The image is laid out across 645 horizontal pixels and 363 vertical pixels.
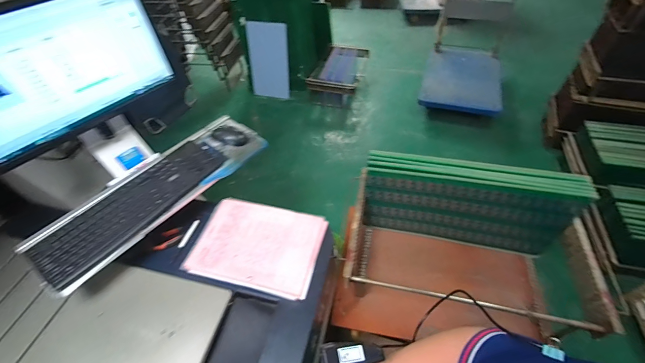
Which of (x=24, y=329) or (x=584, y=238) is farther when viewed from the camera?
(x=584, y=238)

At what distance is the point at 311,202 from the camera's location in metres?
2.014

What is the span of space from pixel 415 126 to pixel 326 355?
231.4cm

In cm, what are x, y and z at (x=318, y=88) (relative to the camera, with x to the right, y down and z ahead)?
(-3.7, -78.9, 254.2)

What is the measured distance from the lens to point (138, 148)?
0.849 metres

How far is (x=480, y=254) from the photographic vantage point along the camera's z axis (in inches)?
42.63

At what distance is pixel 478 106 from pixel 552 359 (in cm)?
243.1

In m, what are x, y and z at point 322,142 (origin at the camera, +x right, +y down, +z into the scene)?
(-0.002, -0.309, 2.357)

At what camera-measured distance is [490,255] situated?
1.070 m

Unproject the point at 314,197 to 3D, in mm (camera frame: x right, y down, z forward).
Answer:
(-53, 111, 2027)

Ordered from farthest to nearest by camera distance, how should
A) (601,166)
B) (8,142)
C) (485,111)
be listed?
(485,111) > (601,166) > (8,142)

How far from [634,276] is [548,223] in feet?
2.865

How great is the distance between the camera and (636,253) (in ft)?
4.336

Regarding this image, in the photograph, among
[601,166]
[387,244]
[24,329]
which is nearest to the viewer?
[24,329]

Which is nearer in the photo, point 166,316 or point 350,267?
point 166,316

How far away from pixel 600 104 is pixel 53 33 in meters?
2.487

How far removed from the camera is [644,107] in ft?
5.560

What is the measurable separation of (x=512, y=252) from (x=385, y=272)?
44.6cm

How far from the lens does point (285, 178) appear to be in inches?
83.97

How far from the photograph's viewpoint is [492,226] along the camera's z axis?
100.2 centimetres

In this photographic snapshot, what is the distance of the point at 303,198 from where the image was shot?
2026mm

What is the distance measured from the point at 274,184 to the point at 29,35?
5.167 feet

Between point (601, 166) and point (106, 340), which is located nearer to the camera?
point (106, 340)
